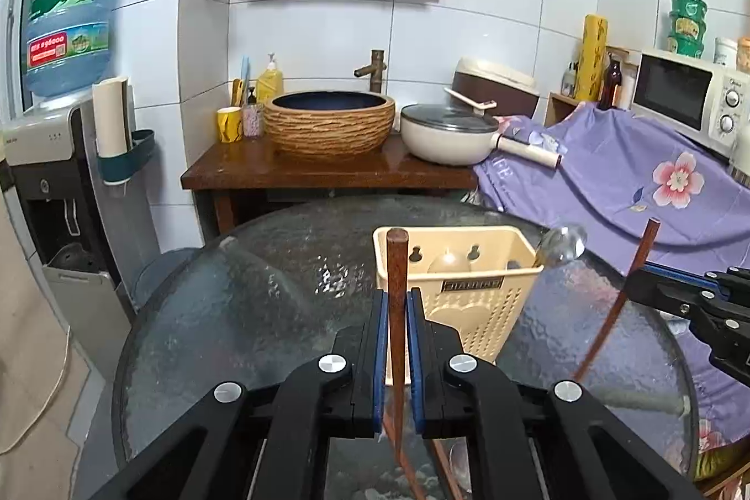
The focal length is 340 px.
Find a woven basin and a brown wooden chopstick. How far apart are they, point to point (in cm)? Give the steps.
Woven basin: pixel (321, 124), depth ≈ 78.8 cm
Brown wooden chopstick: pixel (652, 226), depth ≈ 13.6 cm
Offset in the image plane ≈ 38.3 cm
Depth offset = 78.8 − 13.6 = 65.2 cm
Total distance = √(offset in the image plane² + depth offset²) = √(38.3² + 65.2²) = 75.6 cm
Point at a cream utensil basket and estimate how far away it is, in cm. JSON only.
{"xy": [480, 301], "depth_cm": 27.8}
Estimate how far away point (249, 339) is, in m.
0.36
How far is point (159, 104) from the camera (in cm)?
70.5
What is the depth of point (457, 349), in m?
0.09
